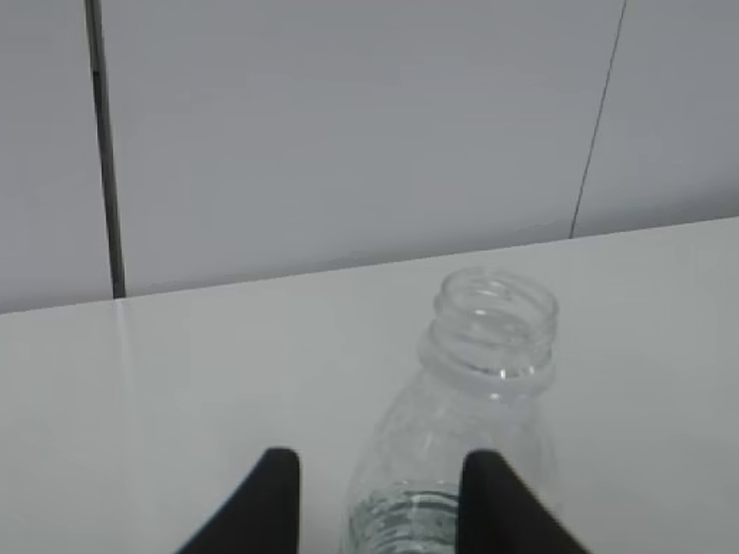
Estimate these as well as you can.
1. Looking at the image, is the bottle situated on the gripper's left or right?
right
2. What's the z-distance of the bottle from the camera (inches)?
6.7
